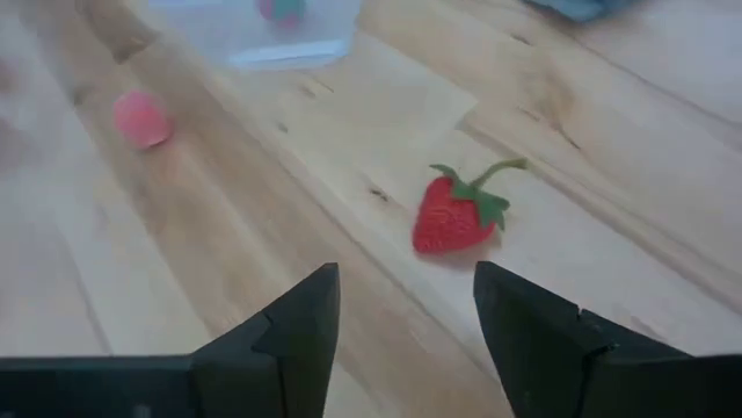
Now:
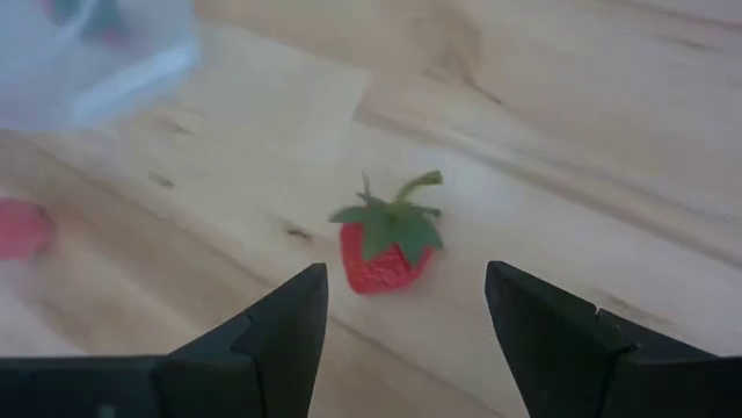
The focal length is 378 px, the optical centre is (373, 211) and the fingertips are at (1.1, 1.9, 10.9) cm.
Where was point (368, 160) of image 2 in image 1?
[455, 158]
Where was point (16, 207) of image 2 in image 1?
[153, 106]
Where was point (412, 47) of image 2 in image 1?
[517, 91]
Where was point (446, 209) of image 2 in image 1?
[512, 210]
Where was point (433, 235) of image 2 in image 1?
[499, 215]
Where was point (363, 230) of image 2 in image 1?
[452, 184]
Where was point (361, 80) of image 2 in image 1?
[468, 102]
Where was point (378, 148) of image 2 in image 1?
[468, 151]
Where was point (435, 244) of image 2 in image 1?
[499, 223]
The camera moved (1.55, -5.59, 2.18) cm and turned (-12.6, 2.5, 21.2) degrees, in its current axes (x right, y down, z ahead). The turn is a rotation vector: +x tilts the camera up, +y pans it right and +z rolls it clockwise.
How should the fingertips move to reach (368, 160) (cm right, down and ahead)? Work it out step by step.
In image 1: (455, 158)
Lens distortion: small
With the camera's turn undone = (455, 158) rotated by (12.6, -2.5, -21.2) degrees = (401, 46)
Shift in y = 46 − 160 = -114 px
Pixels from centre = 46 − 211 = -165 px
Depth = (focal length × move down − pixels from centre × move ahead) / shift = (378 × (-5.59) − (-165) × 2.18) / (-114) = (-2113.02 − (-359.7)) / (-114) = -1753.32 / (-114) = 15.4 cm
Right of the camera = (x − centre x) × depth / focal length = (368 − 373) × 15.4 / 378 = -0.2 cm
Down from the camera = (y − centre y) × depth / focal length = (160 − 211) × 15.4 / 378 = -2.1 cm
Offset = (right, down, depth) − fingertips = (-0.2, -2.1, 15.4) − (1.1, 1.9, 10.9) = (-1.3, -4.0, 4.5) cm
Between the fingers? no
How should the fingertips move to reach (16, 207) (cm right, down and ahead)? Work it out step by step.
In image 1: (153, 106)
Lens distortion: small
With the camera's turn undone = (153, 106) rotated by (12.6, -2.5, -21.2) degrees = (74, 109)
Shift in y = 109 − 207 = -98 px
Pixels from centre = 109 − 211 = -102 px
Depth = (focal length × move down − pixels from centre × move ahead) / shift = (378 × (-5.59) − (-102) × 2.18) / (-98) = (-2113.02 − (-222.36)) / (-98) = -1890.66 / (-98) = 19.3 cm
Right of the camera ≈ -18.5 cm
Down from the camera ≈ -0.2 cm
Offset = (right, down, depth) − fingertips = (-18.5, -0.2, 19.3) − (1.1, 1.9, 10.9) = (-19.6, -2.1, 8.4) cm
Between the fingers? no
